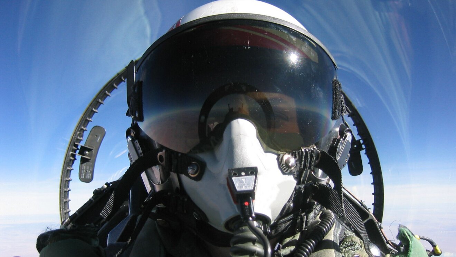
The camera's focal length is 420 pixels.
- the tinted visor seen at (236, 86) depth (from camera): 0.46 m
